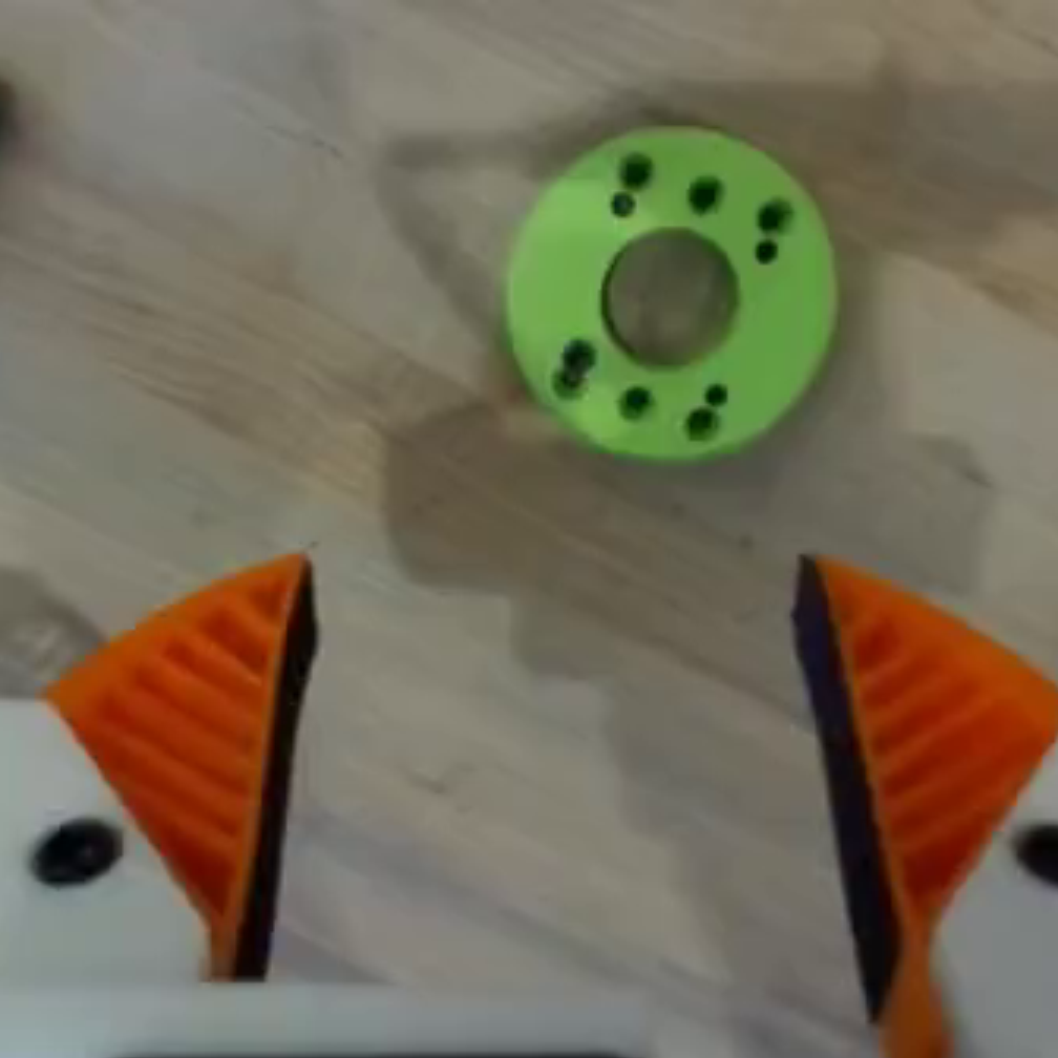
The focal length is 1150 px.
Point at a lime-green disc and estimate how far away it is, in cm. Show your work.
Pixel: (669, 177)
Opposite edges: (672, 130), (672, 461)
Size in pixels = 461 - 130 = 331 px
Real size ~ 8.7 cm
Distance from the camera = focal length * real size / size in pixels = 1150 * 8.7 / 331 = 30.2 cm
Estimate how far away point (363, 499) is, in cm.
34.8
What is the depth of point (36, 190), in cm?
32.7
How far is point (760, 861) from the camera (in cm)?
37.6
